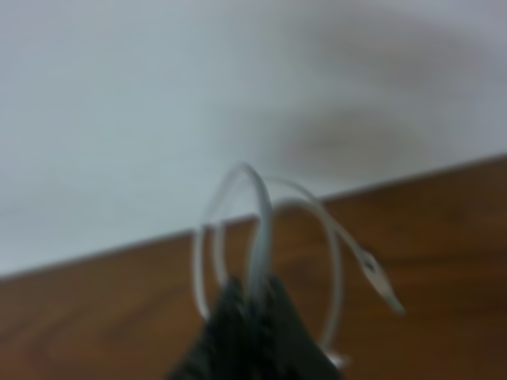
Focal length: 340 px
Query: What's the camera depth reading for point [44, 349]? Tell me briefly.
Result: The range from the camera to point [44, 349] is 42.4 cm.
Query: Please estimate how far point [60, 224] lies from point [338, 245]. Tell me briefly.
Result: From point [60, 224] to point [338, 245] it is 31.9 cm.
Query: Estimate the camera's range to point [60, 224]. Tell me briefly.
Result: In camera coordinates, point [60, 224] has a depth of 37.9 cm.
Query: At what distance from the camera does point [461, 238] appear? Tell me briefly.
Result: The camera depth at point [461, 238] is 37.9 cm.
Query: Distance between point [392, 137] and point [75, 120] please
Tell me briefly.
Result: The distance from point [392, 137] to point [75, 120] is 28.4 cm.
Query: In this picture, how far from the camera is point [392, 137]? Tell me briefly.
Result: Measured from the camera, point [392, 137] is 34.0 cm away.
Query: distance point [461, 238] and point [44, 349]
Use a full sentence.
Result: Taking depth into account, point [461, 238] and point [44, 349] are 51.6 cm apart.
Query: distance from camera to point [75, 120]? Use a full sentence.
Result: From the look of it, point [75, 120] is 25.5 cm from the camera.
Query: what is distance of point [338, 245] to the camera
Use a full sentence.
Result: Relative to the camera, point [338, 245] sits at a depth of 40.5 cm.
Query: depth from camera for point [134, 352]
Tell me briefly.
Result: Point [134, 352] lies at roughly 39.9 cm from the camera.
